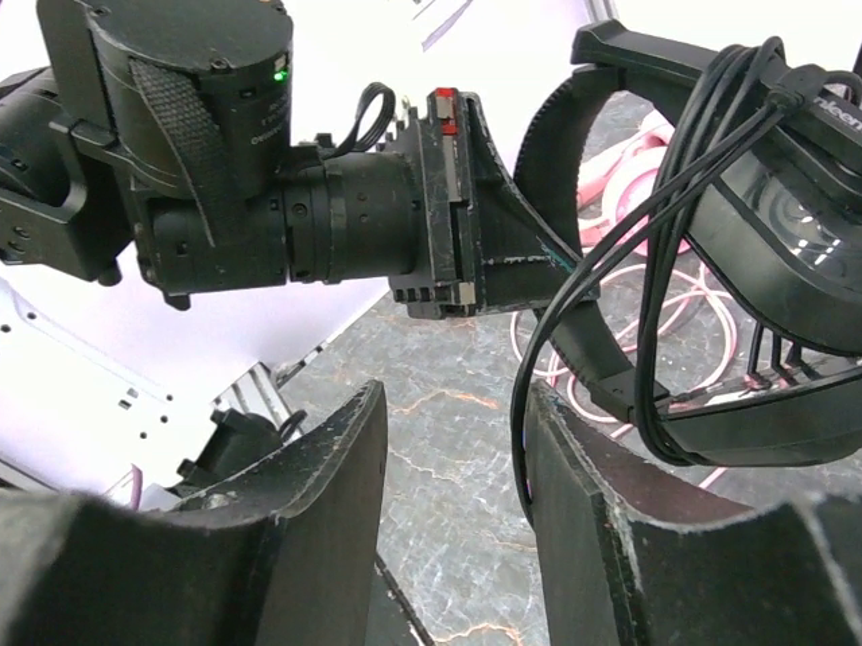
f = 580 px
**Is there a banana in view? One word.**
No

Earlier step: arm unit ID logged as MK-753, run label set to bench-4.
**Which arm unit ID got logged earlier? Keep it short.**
MK-753

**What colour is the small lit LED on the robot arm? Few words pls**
Bright green

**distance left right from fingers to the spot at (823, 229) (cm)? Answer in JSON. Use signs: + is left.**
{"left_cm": -9.6}

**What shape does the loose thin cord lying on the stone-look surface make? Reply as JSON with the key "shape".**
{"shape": "loops"}

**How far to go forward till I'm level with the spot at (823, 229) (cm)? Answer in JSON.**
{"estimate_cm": 3.3}

